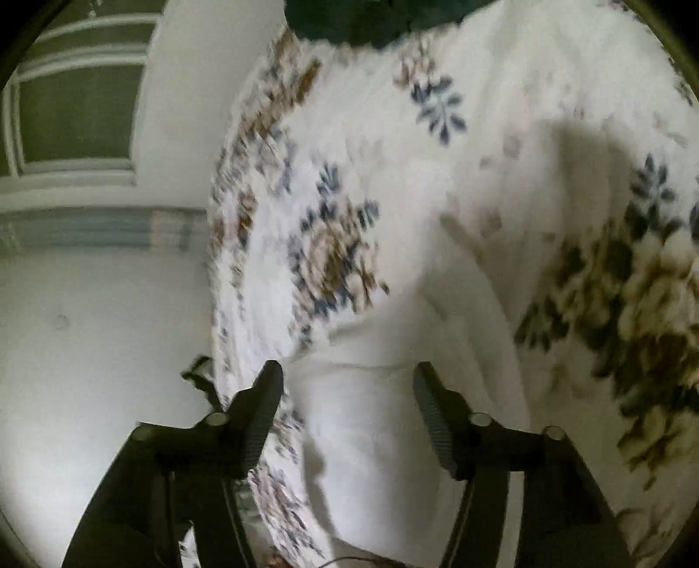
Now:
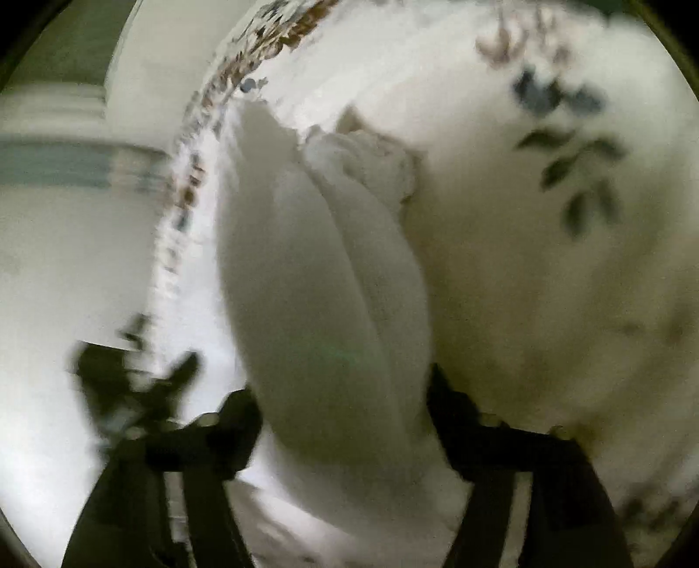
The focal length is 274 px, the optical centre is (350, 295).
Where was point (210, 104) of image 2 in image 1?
[244, 154]
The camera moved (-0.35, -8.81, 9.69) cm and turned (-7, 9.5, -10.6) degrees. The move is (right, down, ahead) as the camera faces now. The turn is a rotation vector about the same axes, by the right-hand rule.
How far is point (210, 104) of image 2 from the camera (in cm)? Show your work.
In image 1: (244, 154)
Lens distortion: too large to triangulate
Depth by eye ~ 47.6 cm
